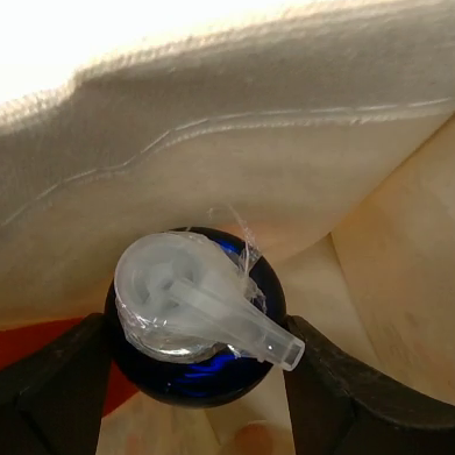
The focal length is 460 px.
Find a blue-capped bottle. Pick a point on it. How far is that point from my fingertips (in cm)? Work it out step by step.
Where the fingertips would meet: at (196, 325), depth ≈ 14.9 cm
Blue-capped bottle: at (196, 318), depth ≈ 11.7 cm
Ahead = object depth - fingertip depth = 11.7 - 14.9 = -3.2 cm
Right of the fingertips ≈ 0.1 cm
Down from the fingertips ≈ -0.5 cm
Distance = sqrt(ahead^2 + right^2 + down^2) = sqrt((-3.2)^2 + 0.1^2 + (-0.5)^2) = 3.2 cm
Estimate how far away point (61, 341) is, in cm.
11.8
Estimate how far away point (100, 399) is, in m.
0.133
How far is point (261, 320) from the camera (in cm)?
11.8
